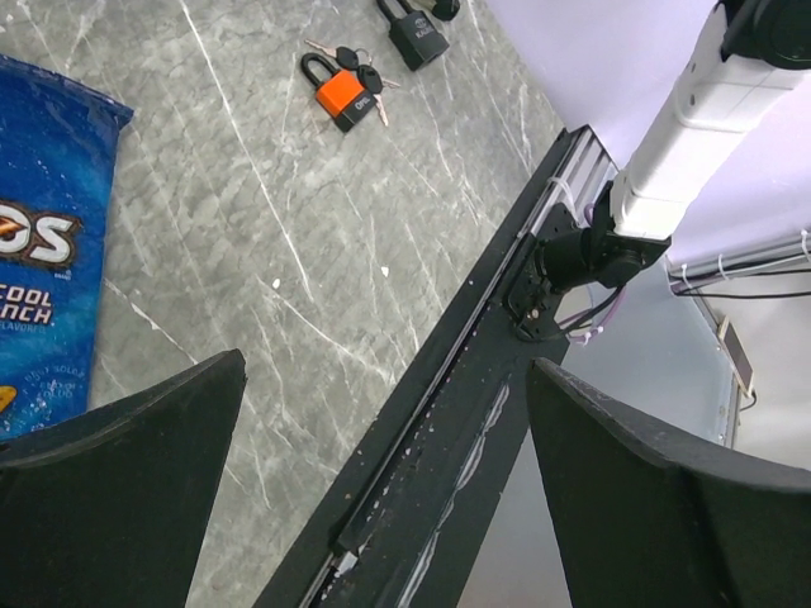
Range to the padlock at pixel (342,95)? Tell me briefly. About 434 mm from the camera.
Determine the left-right offset of the key at pixel (345,56) from the fingertips. Answer in a sentence. That's 55 mm to the left.
Camera-to-key at pixel (345,56) range? Tell me briefly. Around 466 mm.
